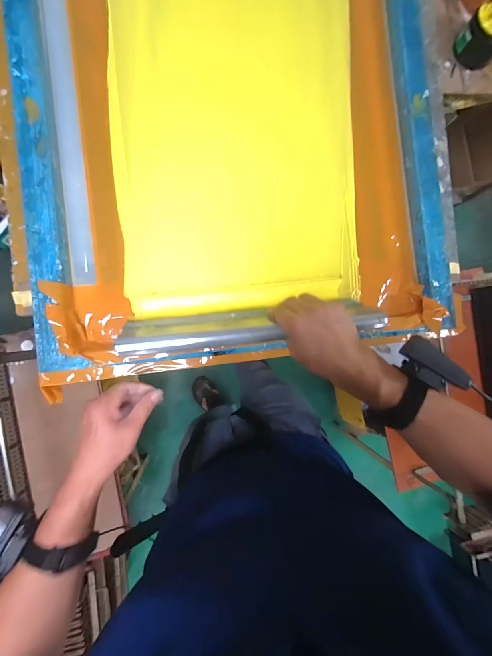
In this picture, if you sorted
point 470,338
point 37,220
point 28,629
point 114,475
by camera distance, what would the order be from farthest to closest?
point 470,338
point 114,475
point 37,220
point 28,629

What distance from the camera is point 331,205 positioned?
500 millimetres

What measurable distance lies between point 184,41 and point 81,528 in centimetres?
73.6

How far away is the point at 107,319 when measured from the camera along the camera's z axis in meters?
0.450

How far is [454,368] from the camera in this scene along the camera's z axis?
297 millimetres

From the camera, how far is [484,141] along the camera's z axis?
3.876 feet

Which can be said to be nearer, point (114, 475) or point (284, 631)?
point (284, 631)

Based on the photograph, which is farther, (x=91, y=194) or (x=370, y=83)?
(x=370, y=83)

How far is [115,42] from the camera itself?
1.517 feet

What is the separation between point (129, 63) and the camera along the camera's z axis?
1.524 feet

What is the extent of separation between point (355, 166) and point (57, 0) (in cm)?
56.5

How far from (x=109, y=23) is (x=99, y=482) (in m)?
0.699

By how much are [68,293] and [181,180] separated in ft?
0.881

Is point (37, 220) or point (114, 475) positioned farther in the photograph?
point (114, 475)

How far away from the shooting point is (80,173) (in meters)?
0.463

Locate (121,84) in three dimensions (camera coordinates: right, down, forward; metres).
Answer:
(-0.206, -0.404, 0.463)

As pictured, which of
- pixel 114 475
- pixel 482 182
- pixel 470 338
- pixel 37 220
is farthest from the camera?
pixel 482 182

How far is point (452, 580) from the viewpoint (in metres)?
0.185

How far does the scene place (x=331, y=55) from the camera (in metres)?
0.512

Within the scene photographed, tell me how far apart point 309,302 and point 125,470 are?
3.432 feet

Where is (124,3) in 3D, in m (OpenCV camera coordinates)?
(-0.202, -0.541, 0.466)

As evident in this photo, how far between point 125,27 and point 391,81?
47.1cm

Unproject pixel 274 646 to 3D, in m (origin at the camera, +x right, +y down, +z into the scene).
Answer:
(0.016, 0.176, 0.154)
